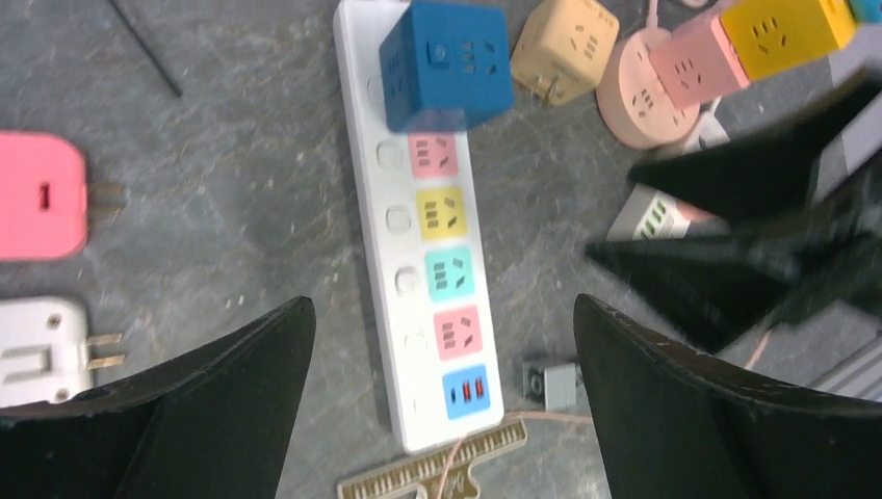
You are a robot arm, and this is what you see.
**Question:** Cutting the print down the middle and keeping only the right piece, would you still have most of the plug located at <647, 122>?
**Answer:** Yes

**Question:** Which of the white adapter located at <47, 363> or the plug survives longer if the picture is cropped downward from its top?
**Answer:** The white adapter

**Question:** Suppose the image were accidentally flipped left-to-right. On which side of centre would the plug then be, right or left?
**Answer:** Left

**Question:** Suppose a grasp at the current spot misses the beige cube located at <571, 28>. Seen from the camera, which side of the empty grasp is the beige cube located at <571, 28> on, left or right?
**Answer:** Right

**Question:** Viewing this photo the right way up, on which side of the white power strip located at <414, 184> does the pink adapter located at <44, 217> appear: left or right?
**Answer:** Left

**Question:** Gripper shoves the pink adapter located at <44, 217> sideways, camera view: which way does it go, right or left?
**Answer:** Left

